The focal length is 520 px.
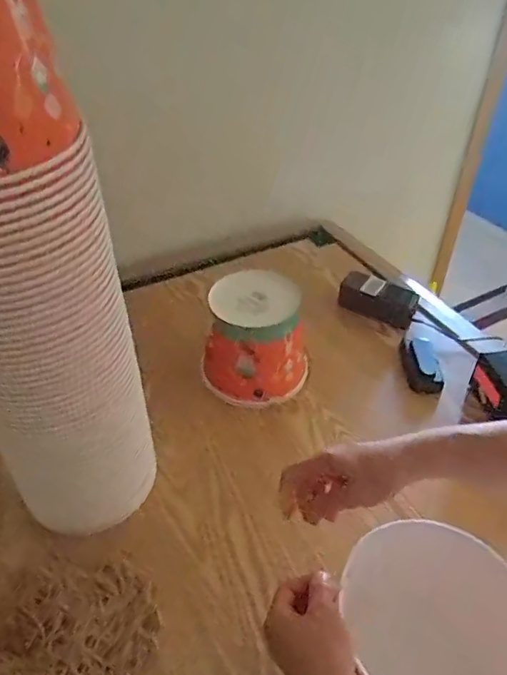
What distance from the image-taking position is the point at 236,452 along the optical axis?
2.369 ft

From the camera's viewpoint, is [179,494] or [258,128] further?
[258,128]

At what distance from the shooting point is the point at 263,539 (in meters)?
0.625

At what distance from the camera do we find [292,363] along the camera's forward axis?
0.735 metres

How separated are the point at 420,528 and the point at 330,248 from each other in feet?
2.264

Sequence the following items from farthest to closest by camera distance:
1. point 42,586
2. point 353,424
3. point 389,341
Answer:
1. point 389,341
2. point 353,424
3. point 42,586

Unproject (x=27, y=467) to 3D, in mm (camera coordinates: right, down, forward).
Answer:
(-248, 143, 576)

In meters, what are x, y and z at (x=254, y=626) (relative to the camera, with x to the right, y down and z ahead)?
(0.001, 0.301, 0.545)

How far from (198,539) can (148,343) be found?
16.92 inches

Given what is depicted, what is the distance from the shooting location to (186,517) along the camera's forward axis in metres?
0.630

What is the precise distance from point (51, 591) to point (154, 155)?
3.037 feet

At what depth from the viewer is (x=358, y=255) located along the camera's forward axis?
1086mm

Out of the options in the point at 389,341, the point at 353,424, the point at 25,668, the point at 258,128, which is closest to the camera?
the point at 25,668

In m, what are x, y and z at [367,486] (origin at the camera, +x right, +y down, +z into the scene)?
(0.097, 0.128, 0.447)

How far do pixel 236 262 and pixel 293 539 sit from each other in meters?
0.550

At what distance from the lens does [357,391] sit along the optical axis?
30.92 inches

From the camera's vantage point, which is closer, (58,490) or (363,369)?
(58,490)

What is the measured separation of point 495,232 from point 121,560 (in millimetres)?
2506

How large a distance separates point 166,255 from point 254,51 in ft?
1.794

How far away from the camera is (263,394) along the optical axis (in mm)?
752

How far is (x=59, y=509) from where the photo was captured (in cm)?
60.0

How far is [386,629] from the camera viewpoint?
43.4 cm
